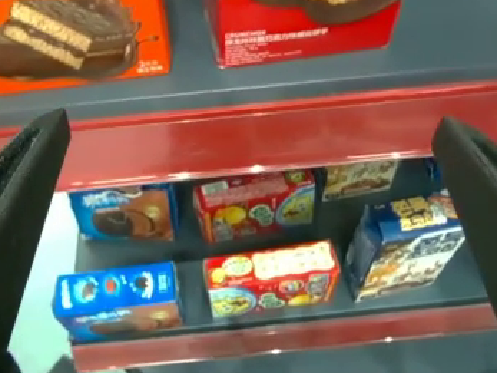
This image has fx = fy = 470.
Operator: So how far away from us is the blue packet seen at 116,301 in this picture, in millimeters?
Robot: ~506 mm
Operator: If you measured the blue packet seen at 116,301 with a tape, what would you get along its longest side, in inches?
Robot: ~5.3 in
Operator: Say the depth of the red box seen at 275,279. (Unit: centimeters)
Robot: ~51.9 cm
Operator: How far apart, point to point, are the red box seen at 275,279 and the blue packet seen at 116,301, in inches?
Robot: ~6.9 in
